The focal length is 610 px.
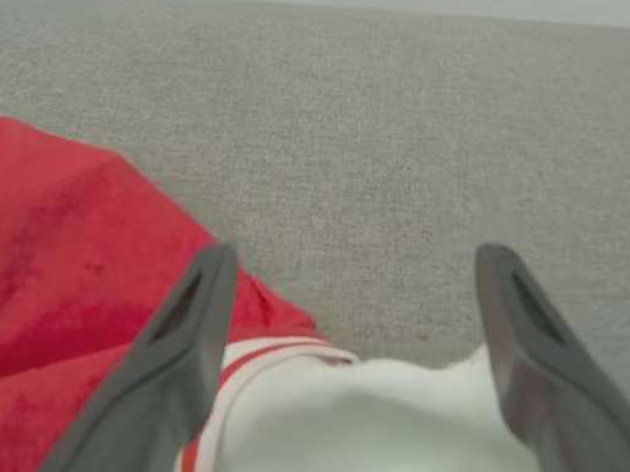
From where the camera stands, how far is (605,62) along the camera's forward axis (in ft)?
1.14

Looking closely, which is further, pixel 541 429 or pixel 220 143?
pixel 220 143

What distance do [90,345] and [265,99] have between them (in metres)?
0.16

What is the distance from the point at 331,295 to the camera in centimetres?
21.8

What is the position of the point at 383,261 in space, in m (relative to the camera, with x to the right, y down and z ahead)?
(0.026, 0.009, 0.229)

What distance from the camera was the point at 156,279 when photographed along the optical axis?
0.20m

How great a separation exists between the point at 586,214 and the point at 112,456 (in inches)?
9.06

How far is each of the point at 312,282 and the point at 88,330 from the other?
0.251 ft

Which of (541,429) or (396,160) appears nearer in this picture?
(541,429)

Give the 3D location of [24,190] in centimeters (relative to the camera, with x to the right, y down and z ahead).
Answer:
(-9.5, -1.5, 20.4)

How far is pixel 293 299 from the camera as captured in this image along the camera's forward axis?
0.22 m

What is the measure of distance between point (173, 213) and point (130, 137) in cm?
7.8

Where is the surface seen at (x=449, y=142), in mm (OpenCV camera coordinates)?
(64, -44, 281)

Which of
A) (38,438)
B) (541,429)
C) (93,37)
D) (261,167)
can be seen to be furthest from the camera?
(93,37)

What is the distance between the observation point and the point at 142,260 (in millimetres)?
201

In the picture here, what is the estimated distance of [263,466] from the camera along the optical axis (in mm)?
140

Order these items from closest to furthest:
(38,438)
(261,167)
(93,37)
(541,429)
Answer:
(541,429), (38,438), (261,167), (93,37)

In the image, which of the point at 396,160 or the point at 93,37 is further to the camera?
the point at 93,37

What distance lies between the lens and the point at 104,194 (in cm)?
20.9

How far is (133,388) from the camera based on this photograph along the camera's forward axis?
80mm

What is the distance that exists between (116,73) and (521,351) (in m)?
0.28

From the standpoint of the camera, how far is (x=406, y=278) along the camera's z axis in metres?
0.22

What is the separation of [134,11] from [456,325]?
29.1 cm
